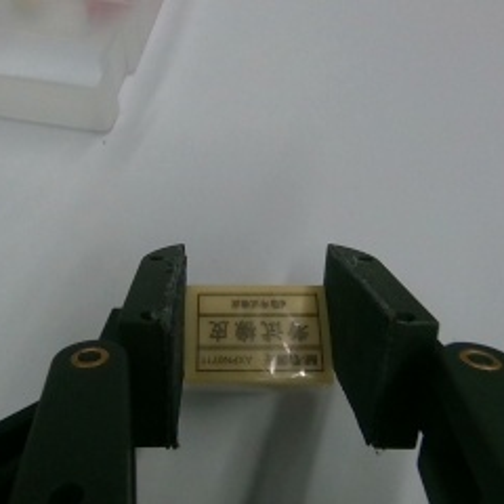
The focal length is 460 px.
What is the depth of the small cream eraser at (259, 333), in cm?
10.0
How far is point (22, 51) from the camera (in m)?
0.172
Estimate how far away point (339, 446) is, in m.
0.111
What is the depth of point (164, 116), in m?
0.158
